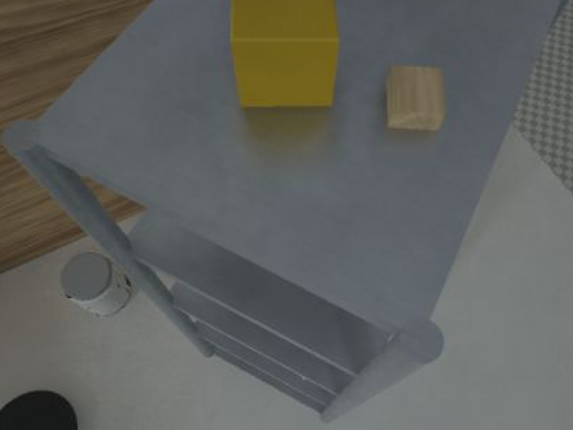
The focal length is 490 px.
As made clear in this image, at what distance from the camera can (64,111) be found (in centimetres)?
28.4

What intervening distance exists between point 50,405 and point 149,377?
0.517 feet

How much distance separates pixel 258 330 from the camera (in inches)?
22.04

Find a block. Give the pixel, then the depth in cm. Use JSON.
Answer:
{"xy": [415, 97], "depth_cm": 26.8}

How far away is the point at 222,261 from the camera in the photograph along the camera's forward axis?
42.0 centimetres

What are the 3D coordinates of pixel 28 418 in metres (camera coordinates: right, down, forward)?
(-0.422, 0.334, 0.845)

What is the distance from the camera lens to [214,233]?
0.252 metres

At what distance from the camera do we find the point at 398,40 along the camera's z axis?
12.10 inches

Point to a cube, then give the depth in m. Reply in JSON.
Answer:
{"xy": [283, 35], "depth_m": 0.238}

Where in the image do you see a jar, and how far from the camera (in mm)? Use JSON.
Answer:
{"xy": [95, 285], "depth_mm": 825}

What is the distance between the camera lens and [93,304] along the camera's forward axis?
84.1 cm

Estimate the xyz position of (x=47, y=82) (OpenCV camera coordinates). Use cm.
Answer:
(-30.2, -16.9, 64.7)

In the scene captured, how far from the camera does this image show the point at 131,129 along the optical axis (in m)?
0.279

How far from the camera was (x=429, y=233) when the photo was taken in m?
0.250
